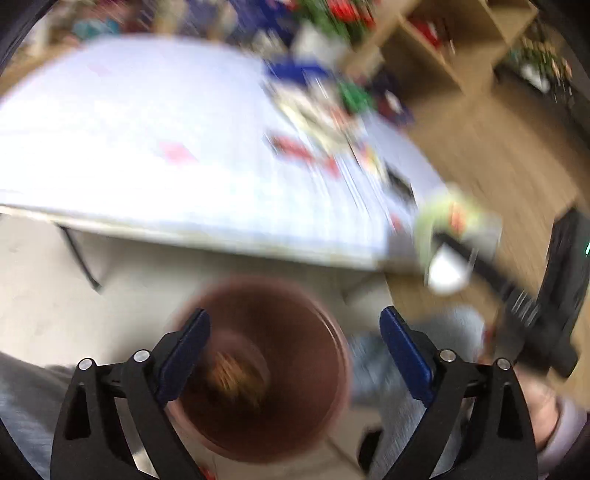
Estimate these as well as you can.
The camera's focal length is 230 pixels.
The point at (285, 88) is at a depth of 29.1 centimetres.
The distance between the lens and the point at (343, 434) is 52.8 centimetres.
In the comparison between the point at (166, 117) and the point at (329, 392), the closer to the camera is the point at (166, 117).
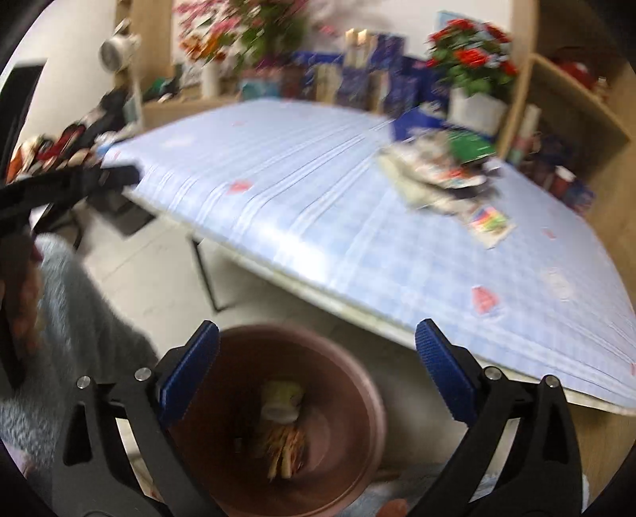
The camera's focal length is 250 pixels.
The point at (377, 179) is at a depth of 28.4 centimetres.
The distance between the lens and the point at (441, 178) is 26.2 centimetres.
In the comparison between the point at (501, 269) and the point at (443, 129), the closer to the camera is the point at (501, 269).
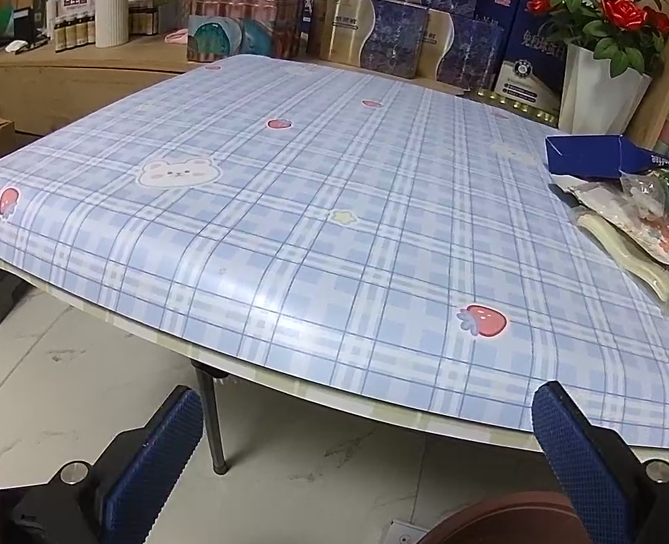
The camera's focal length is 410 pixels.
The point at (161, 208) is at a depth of 26.0 centimetres.
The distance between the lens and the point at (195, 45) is 71.2 centimetres.
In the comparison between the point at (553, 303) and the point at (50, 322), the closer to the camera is the point at (553, 303).
